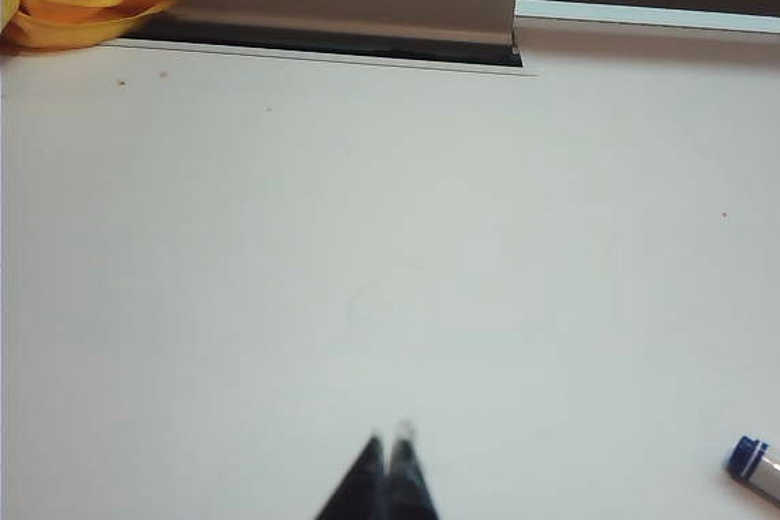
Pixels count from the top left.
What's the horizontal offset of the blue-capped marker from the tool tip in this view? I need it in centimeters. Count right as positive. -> 12.2
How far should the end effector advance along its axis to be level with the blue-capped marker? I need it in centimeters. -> 9.2
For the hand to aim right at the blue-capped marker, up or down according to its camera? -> down
